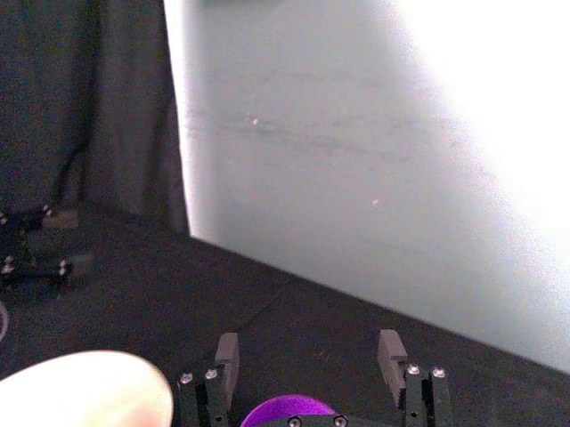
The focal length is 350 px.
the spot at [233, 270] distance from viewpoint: 21.0 inches.
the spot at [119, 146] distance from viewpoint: 34.3 inches.
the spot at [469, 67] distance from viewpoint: 22.9 inches.
